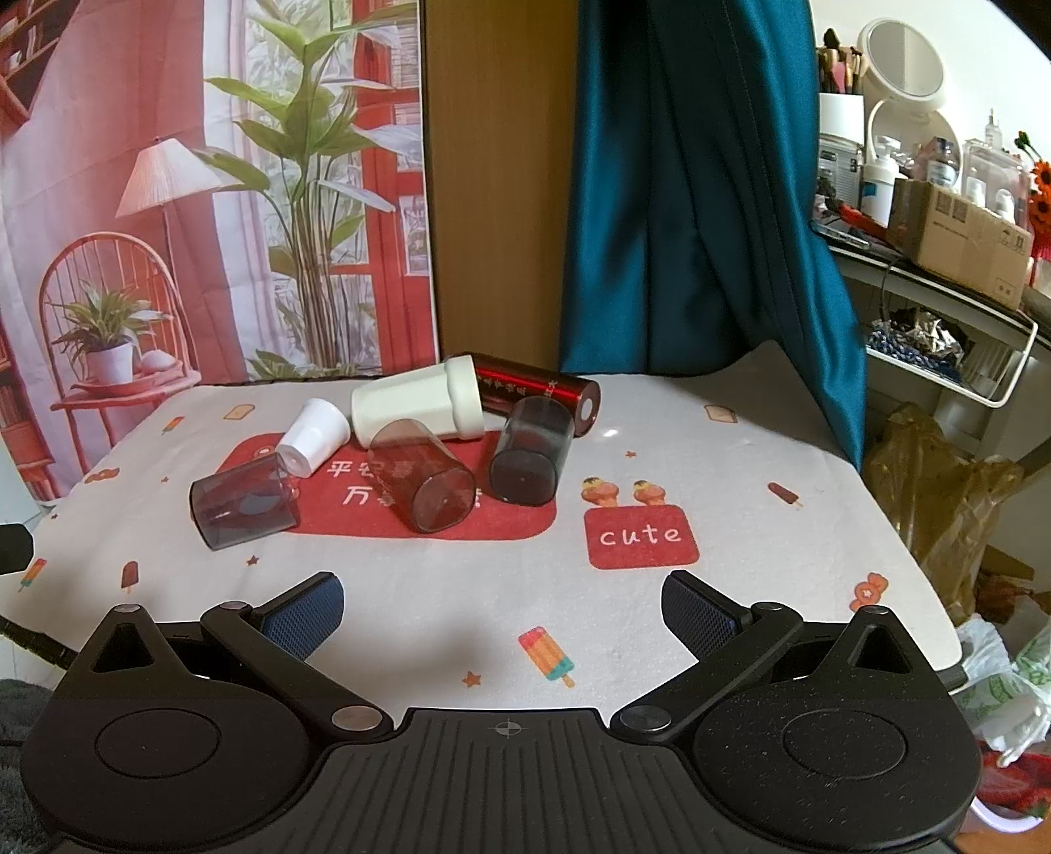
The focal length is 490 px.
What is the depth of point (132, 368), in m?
0.80
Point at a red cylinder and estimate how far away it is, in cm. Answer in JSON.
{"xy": [505, 381], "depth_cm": 54.4}
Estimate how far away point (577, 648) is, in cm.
31.2
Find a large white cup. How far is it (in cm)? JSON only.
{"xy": [439, 395], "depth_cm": 48.6}
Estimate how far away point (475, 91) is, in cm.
57.5
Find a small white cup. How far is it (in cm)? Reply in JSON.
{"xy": [319, 431], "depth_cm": 47.6}
